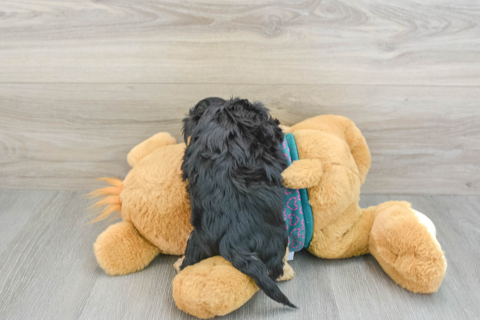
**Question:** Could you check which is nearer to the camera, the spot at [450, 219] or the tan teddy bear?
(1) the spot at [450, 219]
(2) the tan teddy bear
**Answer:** 2

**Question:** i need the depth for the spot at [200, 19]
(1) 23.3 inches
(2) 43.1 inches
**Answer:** 1

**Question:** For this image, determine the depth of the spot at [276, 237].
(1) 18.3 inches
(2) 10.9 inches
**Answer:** 1

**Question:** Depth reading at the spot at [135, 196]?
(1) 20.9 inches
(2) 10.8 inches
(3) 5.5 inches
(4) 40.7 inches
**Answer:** 1

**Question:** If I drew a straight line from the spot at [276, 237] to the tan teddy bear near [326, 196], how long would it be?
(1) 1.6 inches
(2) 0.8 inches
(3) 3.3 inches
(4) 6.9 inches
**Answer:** 3

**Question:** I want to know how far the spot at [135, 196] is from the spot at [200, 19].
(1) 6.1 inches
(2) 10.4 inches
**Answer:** 2

